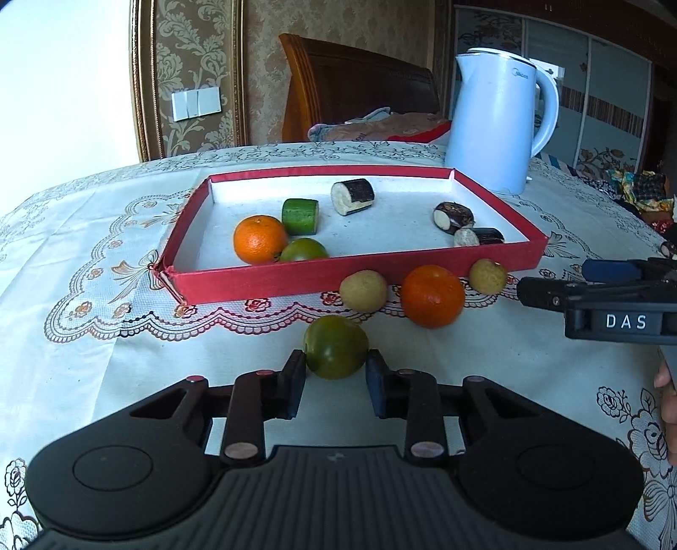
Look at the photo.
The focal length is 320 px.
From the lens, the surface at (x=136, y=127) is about 26.5 inches away.
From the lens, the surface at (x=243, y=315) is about 8.1 inches away.
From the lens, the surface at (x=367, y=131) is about 44.2 inches away.
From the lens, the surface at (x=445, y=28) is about 88.4 inches away.
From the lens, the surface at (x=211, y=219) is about 12.4 inches away.
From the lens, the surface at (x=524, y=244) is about 9.4 inches away.
